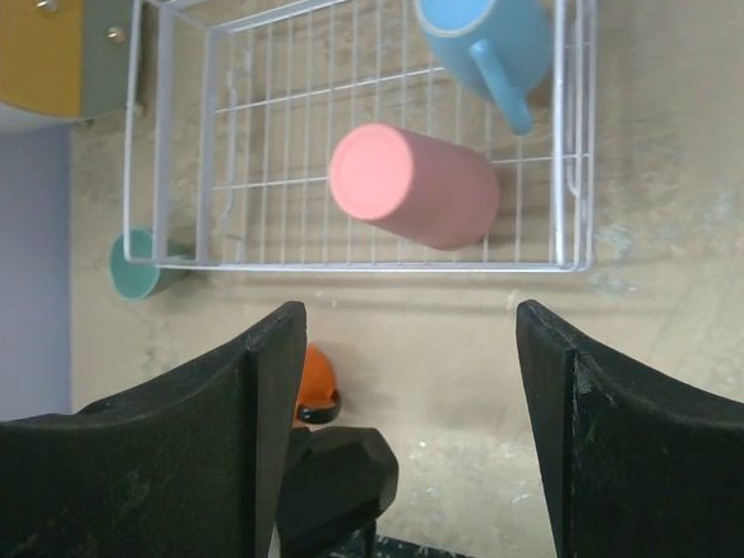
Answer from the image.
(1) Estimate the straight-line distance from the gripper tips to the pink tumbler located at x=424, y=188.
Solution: 177 millimeters
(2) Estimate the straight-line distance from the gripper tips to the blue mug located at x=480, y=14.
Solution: 226 millimeters
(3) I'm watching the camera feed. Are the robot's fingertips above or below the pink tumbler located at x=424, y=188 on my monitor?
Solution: below
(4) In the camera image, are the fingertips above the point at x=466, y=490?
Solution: yes
